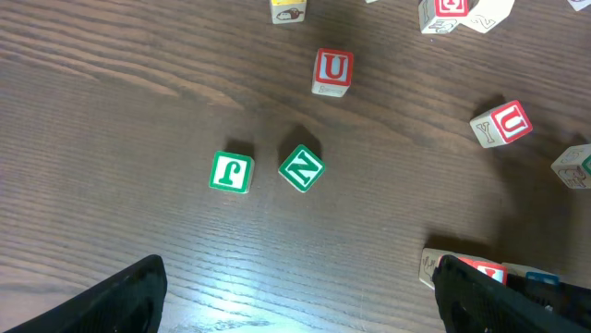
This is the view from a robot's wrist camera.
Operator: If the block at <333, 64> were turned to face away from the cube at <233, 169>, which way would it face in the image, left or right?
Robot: right
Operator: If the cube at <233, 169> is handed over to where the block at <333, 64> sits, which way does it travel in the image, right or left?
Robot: right
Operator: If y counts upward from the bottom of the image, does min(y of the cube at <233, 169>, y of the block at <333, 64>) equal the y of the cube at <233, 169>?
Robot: yes
